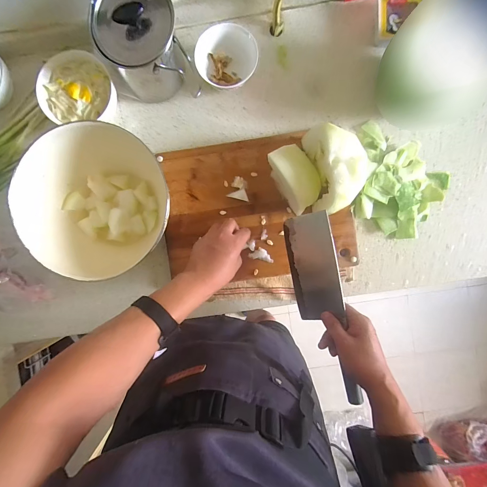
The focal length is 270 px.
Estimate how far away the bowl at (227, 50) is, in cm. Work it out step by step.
Edges: (226, 22), (226, 89)
Actual span ≈ 12.7 cm
Span in the image = 89 - 22 = 67 px
Depth = focal length × actual span / span in the image = 270 × 12.7 / 67 = 51.2 cm
